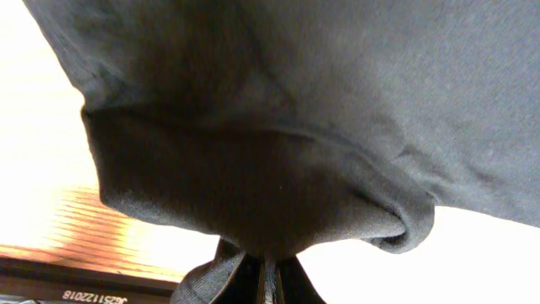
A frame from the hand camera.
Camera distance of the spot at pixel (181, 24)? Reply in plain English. The depth is 116 mm.
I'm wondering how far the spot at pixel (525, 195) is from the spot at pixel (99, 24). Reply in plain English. Estimated: 245 mm.
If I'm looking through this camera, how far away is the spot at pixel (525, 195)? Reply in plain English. Roughly 164 mm from the viewpoint.
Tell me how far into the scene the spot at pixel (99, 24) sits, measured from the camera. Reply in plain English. About 114 mm.
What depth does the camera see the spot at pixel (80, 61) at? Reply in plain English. About 124 mm.
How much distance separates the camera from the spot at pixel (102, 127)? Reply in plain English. I'd say 136 mm.
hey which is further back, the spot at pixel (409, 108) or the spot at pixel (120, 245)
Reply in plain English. Farther: the spot at pixel (120, 245)
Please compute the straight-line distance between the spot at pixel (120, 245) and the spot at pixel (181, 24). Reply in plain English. Roughly 174 mm.
